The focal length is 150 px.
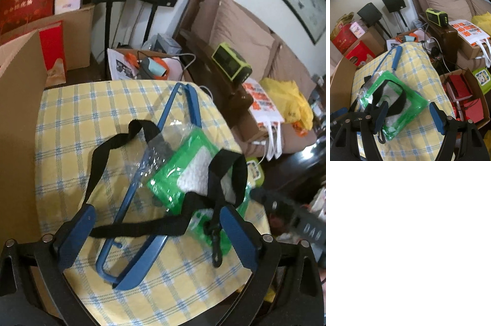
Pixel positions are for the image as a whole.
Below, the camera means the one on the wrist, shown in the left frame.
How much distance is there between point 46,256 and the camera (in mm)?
47

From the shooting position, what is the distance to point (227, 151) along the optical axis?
0.600 ft

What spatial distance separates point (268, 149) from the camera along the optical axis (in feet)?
1.697

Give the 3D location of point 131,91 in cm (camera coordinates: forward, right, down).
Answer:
(24.7, -5.5, -12.6)

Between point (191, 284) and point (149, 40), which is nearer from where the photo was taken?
point (191, 284)

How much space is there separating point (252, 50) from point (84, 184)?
1.031 m

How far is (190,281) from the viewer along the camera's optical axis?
0.147 m

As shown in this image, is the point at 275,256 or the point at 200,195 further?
the point at 200,195

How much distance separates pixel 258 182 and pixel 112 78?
0.786 m

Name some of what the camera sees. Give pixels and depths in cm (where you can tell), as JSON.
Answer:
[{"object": "tall cardboard box", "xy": [4, 150]}, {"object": "green plastic pouch", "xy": [179, 175], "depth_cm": 16.7}, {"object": "black strap", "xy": [99, 160], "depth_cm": 16.8}, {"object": "metal clip", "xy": [215, 248], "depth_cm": 15.1}, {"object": "yellow checked tablecloth", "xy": [71, 120], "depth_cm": 19.2}]

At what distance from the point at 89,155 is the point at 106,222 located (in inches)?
3.35

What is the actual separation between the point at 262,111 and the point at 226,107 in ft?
0.712

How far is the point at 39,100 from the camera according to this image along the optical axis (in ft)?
0.590

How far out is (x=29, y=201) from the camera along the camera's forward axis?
0.118m

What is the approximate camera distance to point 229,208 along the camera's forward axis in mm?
97

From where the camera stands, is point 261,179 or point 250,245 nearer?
point 250,245

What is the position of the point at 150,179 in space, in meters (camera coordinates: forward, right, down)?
(0.152, -0.012, 0.017)

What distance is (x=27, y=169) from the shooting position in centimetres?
12.9
